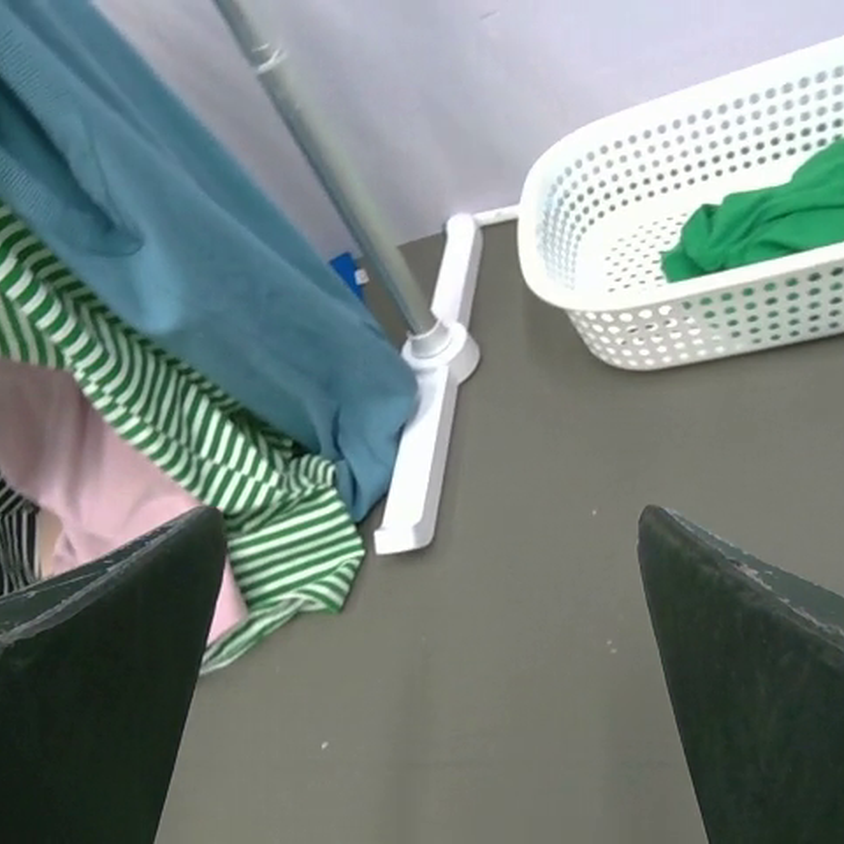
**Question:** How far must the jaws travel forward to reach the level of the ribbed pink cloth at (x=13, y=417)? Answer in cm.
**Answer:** About 22.2cm.

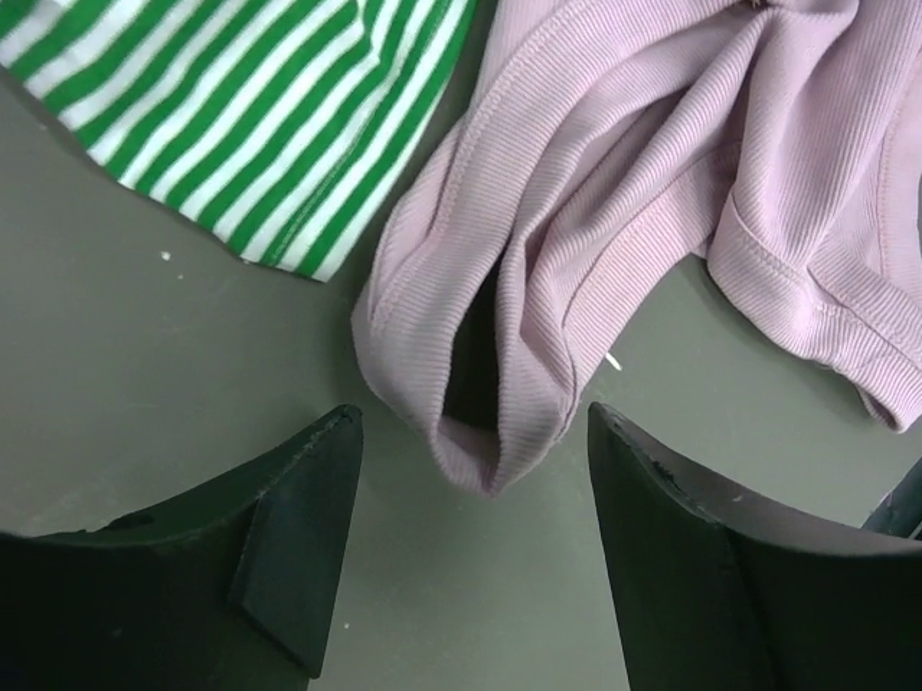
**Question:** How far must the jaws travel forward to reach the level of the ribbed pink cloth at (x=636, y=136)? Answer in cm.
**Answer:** About 8.9cm.

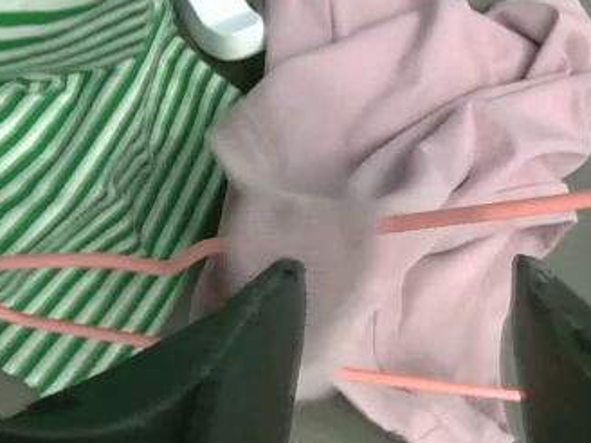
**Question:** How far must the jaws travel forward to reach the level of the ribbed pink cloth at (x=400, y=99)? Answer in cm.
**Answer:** About 21.2cm.

